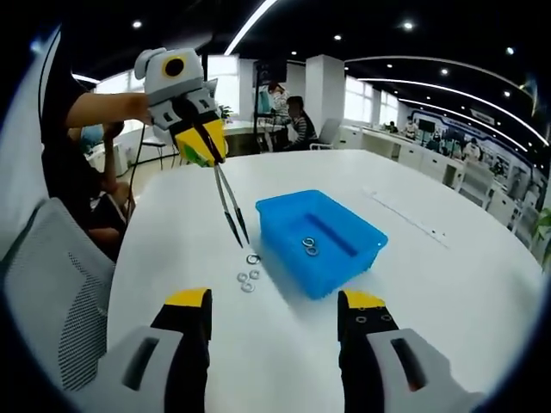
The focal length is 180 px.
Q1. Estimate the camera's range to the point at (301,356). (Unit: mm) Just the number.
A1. 130

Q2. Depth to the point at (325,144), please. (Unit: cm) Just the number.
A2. 203.0

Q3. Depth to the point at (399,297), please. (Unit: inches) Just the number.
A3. 7.0

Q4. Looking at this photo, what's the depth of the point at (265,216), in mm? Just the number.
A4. 253

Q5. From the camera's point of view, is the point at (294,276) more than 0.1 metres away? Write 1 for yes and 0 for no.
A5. 1

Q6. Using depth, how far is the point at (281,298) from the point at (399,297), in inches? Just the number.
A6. 6.1

